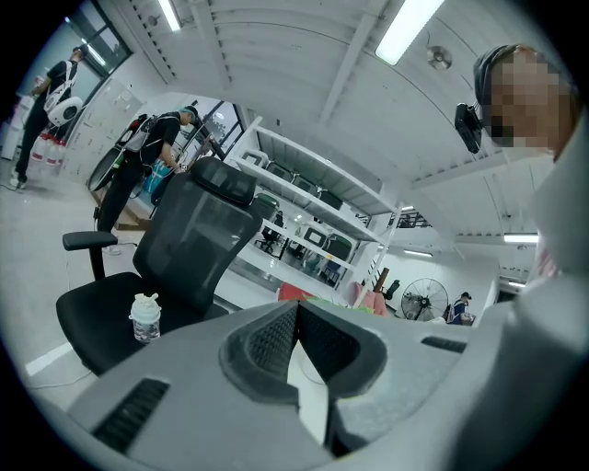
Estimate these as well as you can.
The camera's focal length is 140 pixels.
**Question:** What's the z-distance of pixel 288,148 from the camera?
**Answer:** 4.6 feet

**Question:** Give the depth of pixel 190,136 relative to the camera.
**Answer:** 10.9 feet

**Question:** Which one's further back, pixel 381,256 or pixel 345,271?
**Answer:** pixel 345,271

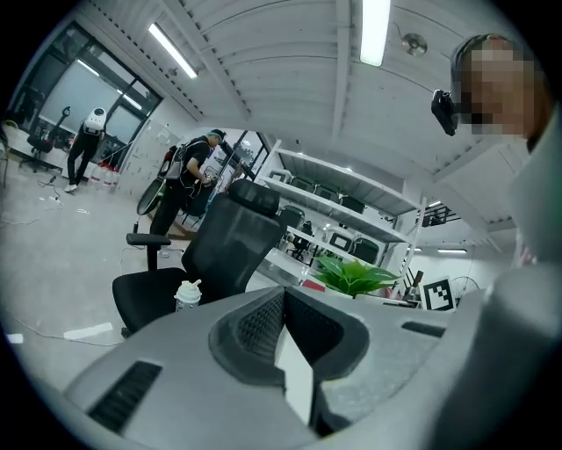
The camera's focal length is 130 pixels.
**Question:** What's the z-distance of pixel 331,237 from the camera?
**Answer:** 4.5 feet

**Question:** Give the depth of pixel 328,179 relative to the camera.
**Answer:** 5.6 feet

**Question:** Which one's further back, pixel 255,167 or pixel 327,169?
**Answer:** pixel 255,167

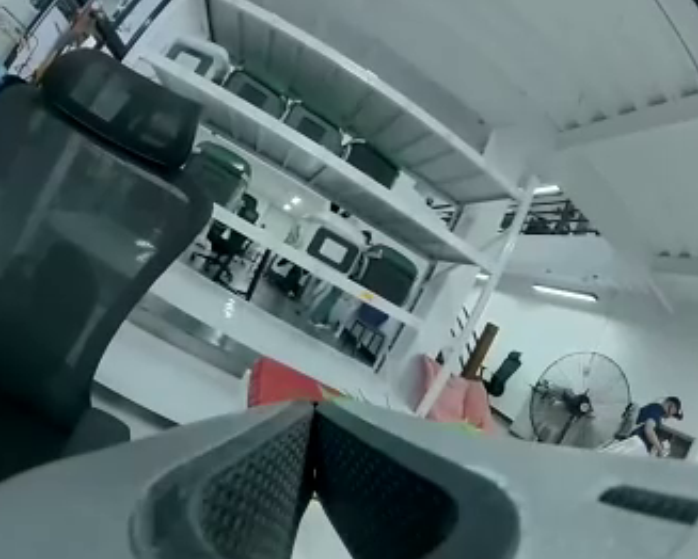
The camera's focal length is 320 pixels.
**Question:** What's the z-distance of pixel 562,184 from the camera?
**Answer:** 7.8 feet

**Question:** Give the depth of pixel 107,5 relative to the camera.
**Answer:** 10.7 feet

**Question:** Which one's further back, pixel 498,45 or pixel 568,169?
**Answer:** pixel 568,169

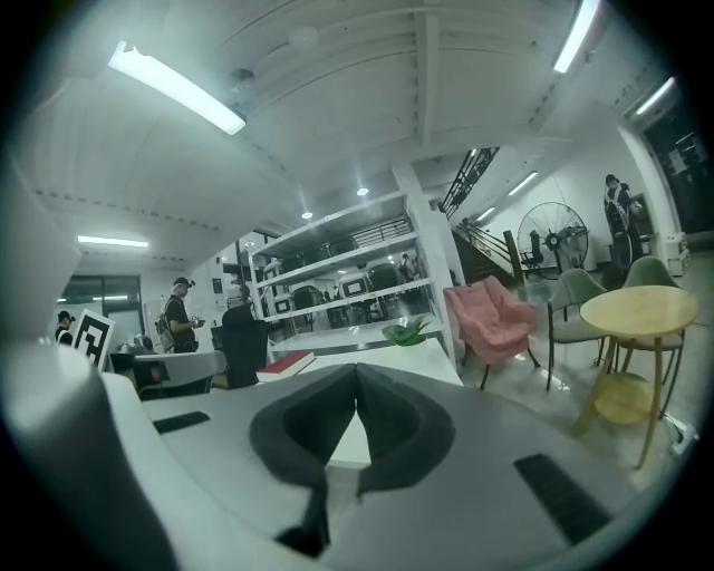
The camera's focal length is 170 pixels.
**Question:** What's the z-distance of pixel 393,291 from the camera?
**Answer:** 4.7 feet

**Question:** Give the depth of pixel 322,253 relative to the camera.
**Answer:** 5.7 feet

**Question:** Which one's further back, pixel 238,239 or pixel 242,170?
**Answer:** pixel 238,239

